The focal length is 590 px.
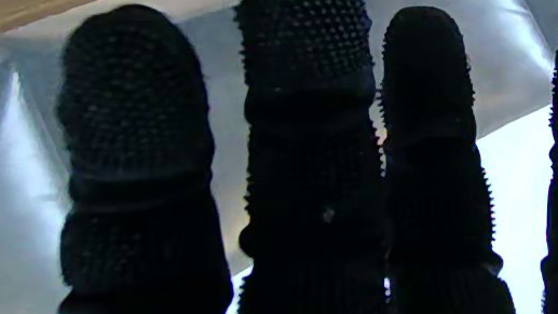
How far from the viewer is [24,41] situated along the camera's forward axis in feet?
1.422

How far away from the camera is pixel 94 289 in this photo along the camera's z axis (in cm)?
9.3

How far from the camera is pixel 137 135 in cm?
8.4

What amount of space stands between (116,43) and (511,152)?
19.58 inches

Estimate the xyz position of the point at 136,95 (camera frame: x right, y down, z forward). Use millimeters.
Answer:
(-18, -8, 82)

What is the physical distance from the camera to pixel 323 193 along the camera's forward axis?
8.6 cm

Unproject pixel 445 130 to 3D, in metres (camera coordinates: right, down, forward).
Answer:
(0.033, -0.005, 0.115)

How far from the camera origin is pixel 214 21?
1.546 feet

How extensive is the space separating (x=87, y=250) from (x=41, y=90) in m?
0.386

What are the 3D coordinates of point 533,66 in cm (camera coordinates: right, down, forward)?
(22.9, -8.0, 49.8)

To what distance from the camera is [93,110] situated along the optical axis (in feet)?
0.273

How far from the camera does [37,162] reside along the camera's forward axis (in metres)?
0.448

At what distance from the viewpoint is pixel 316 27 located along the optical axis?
0.082 metres

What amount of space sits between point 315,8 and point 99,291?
1.95 inches

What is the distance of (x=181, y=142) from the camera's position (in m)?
0.087
